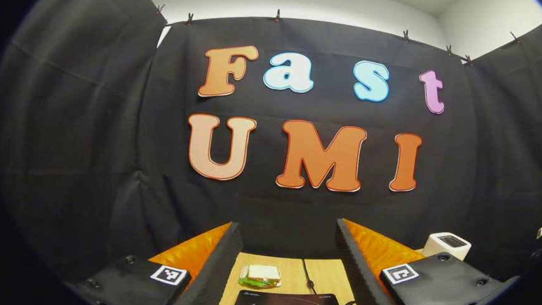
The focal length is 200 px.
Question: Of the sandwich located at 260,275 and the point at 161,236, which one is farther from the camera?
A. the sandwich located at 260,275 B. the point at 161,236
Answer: B.

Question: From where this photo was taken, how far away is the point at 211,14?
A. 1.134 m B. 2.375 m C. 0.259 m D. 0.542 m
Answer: A.

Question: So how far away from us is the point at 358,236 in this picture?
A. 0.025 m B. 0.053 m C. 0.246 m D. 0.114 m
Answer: D.

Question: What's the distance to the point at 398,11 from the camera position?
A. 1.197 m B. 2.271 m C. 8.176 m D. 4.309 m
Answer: A.

